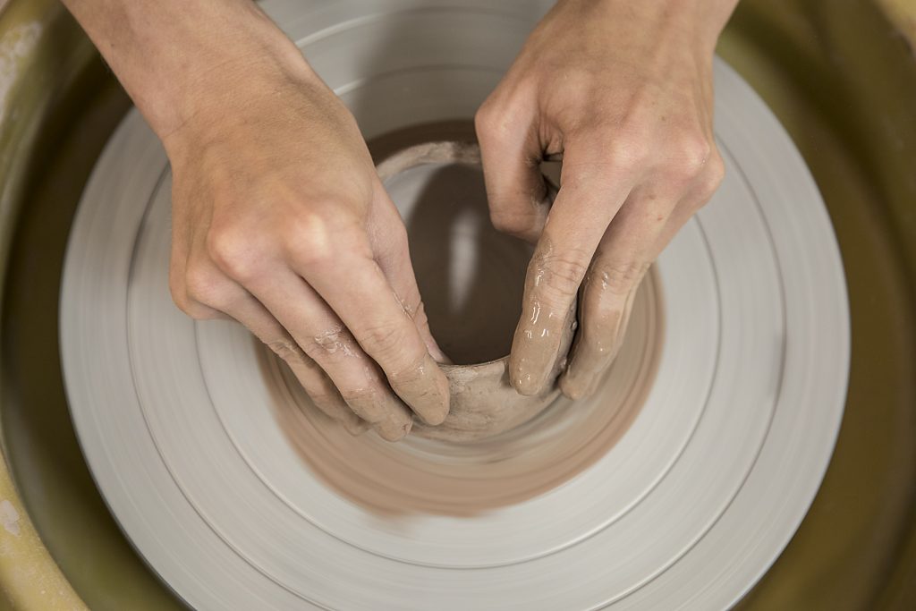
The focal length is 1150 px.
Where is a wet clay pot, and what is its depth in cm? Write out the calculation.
Pixel: (483, 314)
Opposite edges: (430, 144), (502, 429)
Size in pixels = sqrt((502 - 430)**2 + (429 - 144)**2) = 294 px
True size ~ 10.5 cm
Distance = focal length * true size / size in pixels = 1150 * 10.5 / 294 = 41.1 cm
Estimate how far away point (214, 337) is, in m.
0.41
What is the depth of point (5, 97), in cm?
40.6
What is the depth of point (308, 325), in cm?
34.4
